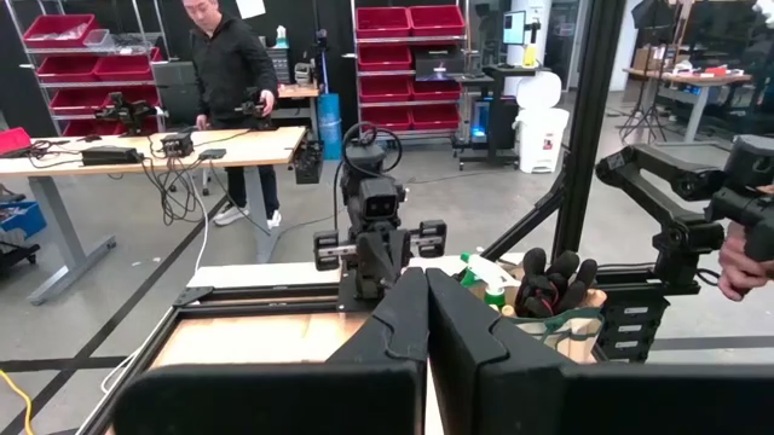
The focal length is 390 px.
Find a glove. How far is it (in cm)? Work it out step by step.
Location: (549, 295)
Edges: (523, 279), (586, 291)
Span in pixels = sqrt((586 - 523)^2 + (291 - 279)^2) = 64 px
Real span ≈ 7.9 cm
Distance = focal length * real span / span in pixels = 390 * 7.9 / 64 = 48.1 cm
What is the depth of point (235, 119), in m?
2.361
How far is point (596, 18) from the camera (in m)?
0.551
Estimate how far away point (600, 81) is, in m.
0.580
